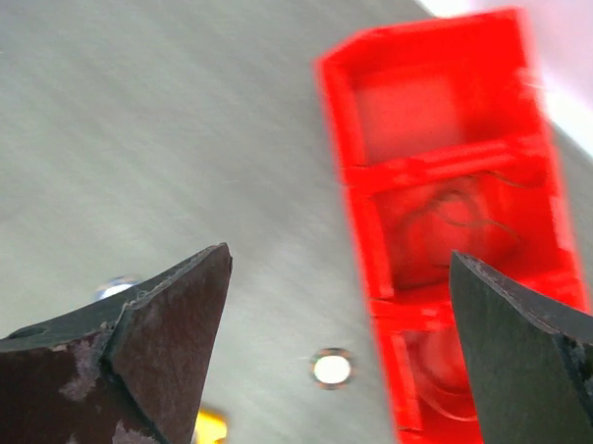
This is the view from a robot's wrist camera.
the red bin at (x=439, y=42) lateral side vs the fingertips: Right.
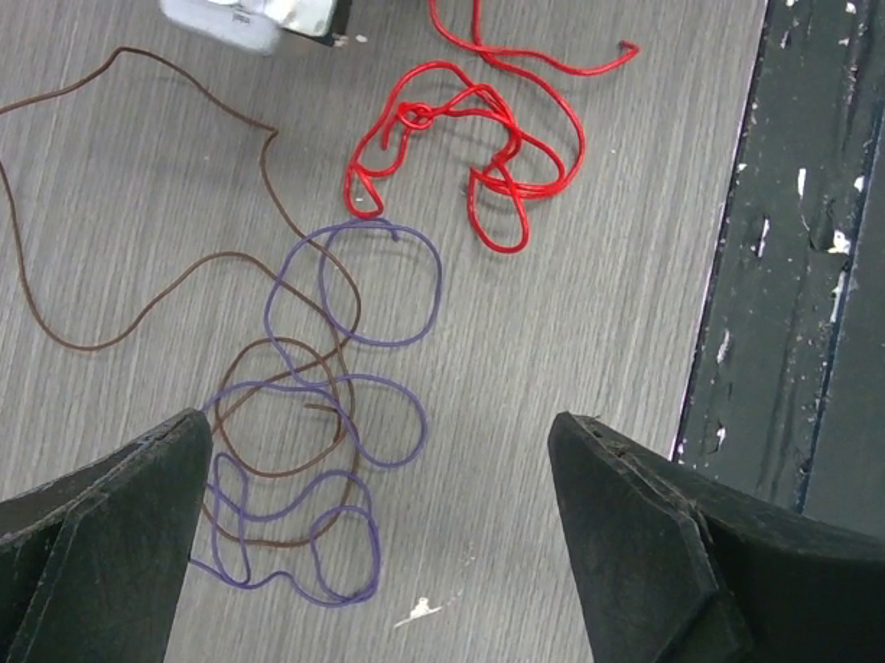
the black strip at (x=830, y=288) lateral side vs the fingertips: Right.
